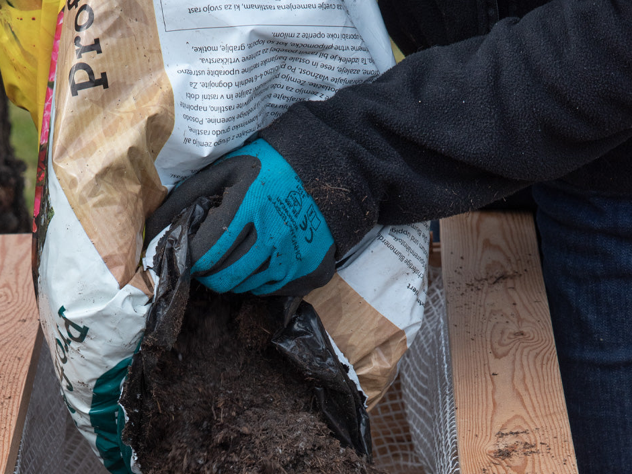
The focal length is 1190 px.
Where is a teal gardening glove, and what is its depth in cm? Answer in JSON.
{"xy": [253, 226], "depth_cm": 87.3}
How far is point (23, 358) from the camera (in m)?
1.028
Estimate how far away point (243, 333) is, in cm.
94.4
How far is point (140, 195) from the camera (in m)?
0.892
